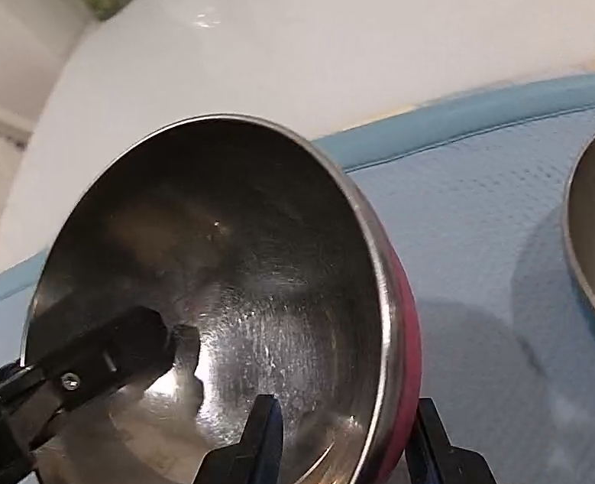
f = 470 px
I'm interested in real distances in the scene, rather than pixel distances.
Prompt: How far off is the spot at x=229, y=432 from the spot at x=234, y=157? A rough figure will do.
Response: Roughly 8 cm in a straight line.

Prompt: Which is closer: the spot at x=125, y=42, the spot at x=229, y=432?
Response: Should be the spot at x=229, y=432.

Prompt: What's the camera depth reading for the spot at x=284, y=183? A rough figure will do.
Response: The depth is 13 cm.

Prompt: what depth is the spot at x=5, y=353 at
A rough figure will do.
Response: The spot at x=5, y=353 sits about 36 cm away.

Prompt: Estimate the distance between the camera and the spot at x=234, y=157. A rough figure will do.
Response: I'd estimate 12 cm.

Prompt: Which of the spot at x=89, y=161 or the spot at x=14, y=391 is the shorter distance from the camera?
Response: Pretty sure it's the spot at x=14, y=391.

Prompt: Any idea how far the spot at x=89, y=161 is from the spot at x=14, y=391? A rough figure will do.
Response: Best guess: 41 cm.

